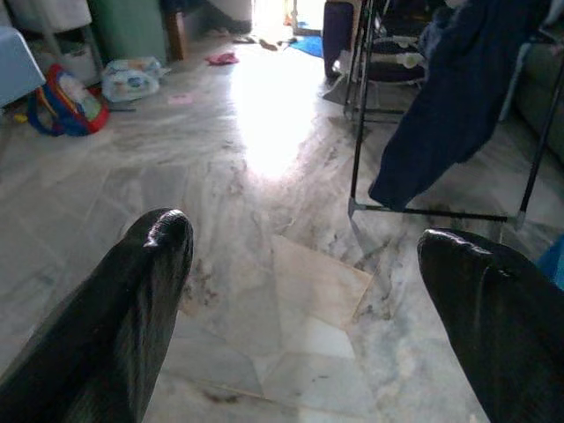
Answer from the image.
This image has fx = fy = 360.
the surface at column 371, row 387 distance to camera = 79.0 cm
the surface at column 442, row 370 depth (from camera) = 82.0 cm
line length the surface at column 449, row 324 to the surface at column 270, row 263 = 97.0 cm
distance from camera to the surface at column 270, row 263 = 104.6 cm
